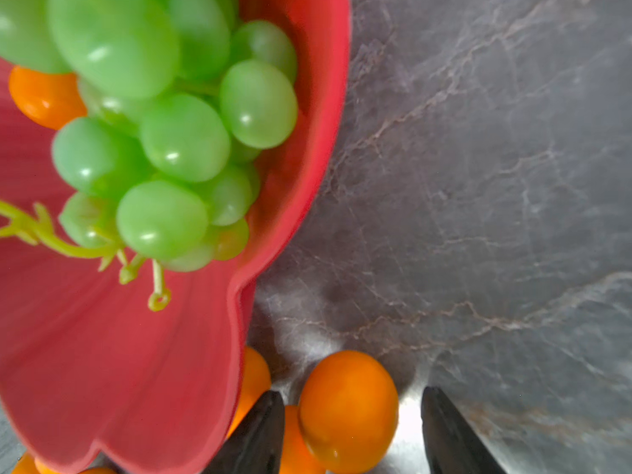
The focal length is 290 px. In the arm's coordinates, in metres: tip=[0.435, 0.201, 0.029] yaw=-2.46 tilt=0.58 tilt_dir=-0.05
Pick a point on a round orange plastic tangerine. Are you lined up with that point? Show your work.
Round orange plastic tangerine: pixel (349, 402)
Where the gripper would land: (347, 403)
Offset right in the picture: about 0.004 m
Offset up in the picture: about 0.005 m
Picture right, in the arm's axes = (cos(yaw), sin(yaw)) = (cos(-2.46), sin(-2.46)) = (-0.777, -0.630)
Picture up, in the arm's axes = (-sin(yaw), cos(yaw)) = (0.630, -0.777)
Move = offset right * picture right + offset up * picture up = 0.004 * (-0.777, -0.630) + 0.005 * (0.630, -0.777) = (0.000, -0.006) m
New position = tip + move = (0.435, 0.201) + (0.000, -0.006) = (0.435, 0.195) m
Distance to move = sqrt(0.000^2 + (-0.006)^2) = 0.006 m
Lined up (within 0.02 m)? 0.006 < 0.02, so yes
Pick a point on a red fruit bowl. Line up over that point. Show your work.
Red fruit bowl: pixel (118, 378)
Where the gripper would land: (347, 403)
Offset right in the picture: about -0.100 m
Offset up in the picture: about -0.007 m, ignoring height (the point only appears above the landing spot because of the viewpoint)
Picture right, in the arm's axes = (cos(yaw), sin(yaw)) = (cos(-2.46), sin(-2.46)) = (-0.777, -0.630)
Picture up, in the arm's axes = (-sin(yaw), cos(yaw)) = (0.630, -0.777)
Move = offset right * picture right + offset up * picture up = -0.100 * (-0.777, -0.630) + (-0.007) * (0.630, -0.777) = (0.073, 0.068) m
New position = tip + move = (0.435, 0.201) + (0.073, 0.068) = (0.508, 0.269) m
Distance to move = sqrt(0.073^2 + 0.068^2) = 0.100 m
Lined up already (within 0.02 m)? 0.100 >= 0.02, so no
